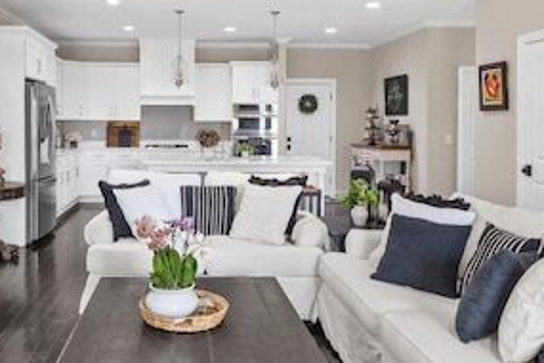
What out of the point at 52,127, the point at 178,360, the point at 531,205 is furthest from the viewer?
the point at 52,127

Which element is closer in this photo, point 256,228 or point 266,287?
point 266,287

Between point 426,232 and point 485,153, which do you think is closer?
point 426,232

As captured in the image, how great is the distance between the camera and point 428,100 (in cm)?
793

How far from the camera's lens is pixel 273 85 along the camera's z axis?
302 inches

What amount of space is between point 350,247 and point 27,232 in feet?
11.9

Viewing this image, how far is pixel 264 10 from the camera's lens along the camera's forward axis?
6.76 m

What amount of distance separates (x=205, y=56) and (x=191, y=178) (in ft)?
16.7

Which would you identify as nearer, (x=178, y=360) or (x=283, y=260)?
(x=178, y=360)

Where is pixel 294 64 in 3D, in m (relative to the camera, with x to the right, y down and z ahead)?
(0.37, -2.05, 9.89)

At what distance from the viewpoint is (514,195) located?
5461 mm

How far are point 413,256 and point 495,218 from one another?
509 mm

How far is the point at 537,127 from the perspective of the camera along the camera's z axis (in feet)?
16.7

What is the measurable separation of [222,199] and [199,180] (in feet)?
0.94

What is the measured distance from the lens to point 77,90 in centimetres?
874

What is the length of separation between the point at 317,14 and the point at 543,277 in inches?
211

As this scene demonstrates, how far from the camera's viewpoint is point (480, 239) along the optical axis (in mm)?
3323

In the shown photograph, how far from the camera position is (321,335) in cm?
401

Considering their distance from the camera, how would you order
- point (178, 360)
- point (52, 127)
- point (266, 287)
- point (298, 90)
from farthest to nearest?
point (298, 90), point (52, 127), point (266, 287), point (178, 360)

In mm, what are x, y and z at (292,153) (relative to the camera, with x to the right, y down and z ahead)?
(323, -522, 10239)

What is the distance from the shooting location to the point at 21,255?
5.66 m

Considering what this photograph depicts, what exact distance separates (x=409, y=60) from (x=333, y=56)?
177cm

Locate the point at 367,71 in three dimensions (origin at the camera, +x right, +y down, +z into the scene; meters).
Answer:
(1.61, -1.93, 10.12)
